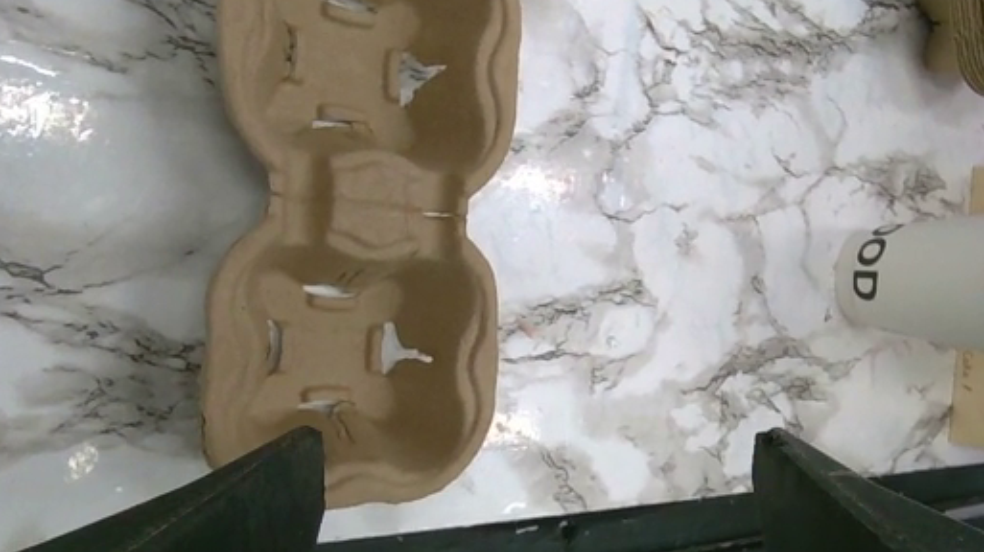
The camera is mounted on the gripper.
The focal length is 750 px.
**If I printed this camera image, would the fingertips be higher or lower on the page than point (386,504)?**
higher

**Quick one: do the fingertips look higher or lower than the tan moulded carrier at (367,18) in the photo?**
lower

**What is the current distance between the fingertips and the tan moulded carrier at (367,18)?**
21.1 cm

